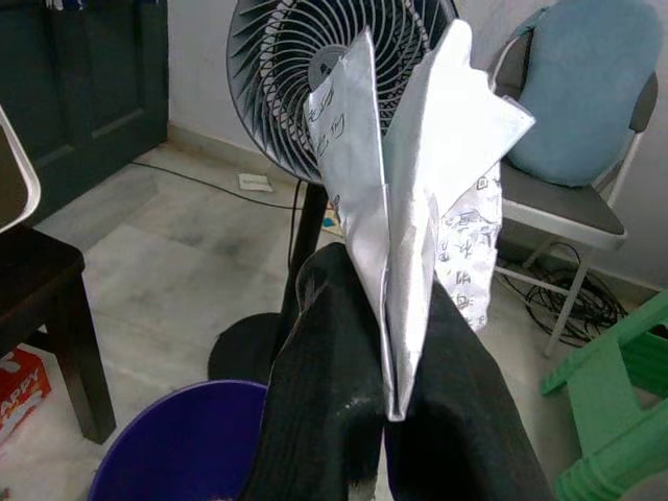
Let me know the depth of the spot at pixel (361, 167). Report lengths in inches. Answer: 3.0 inches.
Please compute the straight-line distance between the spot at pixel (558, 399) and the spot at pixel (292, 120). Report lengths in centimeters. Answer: 100.1 centimeters.
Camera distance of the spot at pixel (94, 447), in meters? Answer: 0.753 meters.
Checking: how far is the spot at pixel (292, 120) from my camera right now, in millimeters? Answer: 504 millimeters.
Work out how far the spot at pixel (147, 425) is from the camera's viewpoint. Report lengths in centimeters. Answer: 51.5 centimeters.
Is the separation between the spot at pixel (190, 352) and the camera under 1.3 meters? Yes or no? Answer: Yes.
